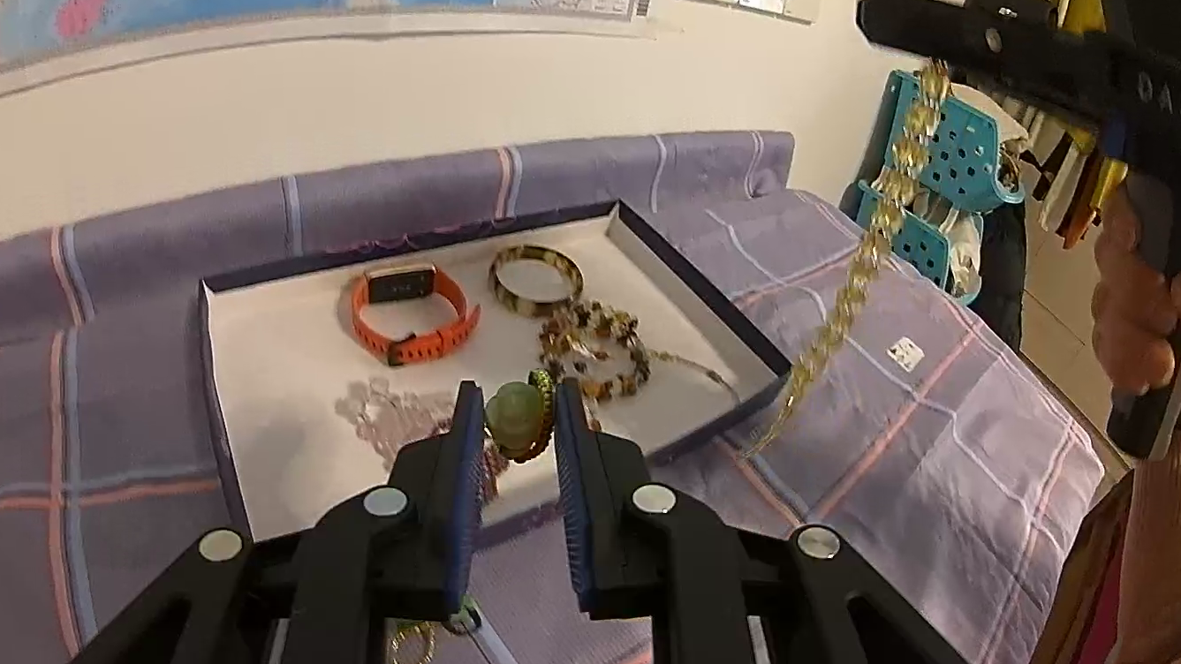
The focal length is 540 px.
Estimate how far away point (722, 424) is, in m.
0.263
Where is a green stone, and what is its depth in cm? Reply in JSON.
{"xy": [511, 413], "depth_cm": 11.9}
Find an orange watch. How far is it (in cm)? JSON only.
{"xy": [413, 282], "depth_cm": 31.8}
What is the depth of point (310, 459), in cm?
22.9
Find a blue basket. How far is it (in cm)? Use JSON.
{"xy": [963, 169], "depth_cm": 65.8}
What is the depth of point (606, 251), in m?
0.400
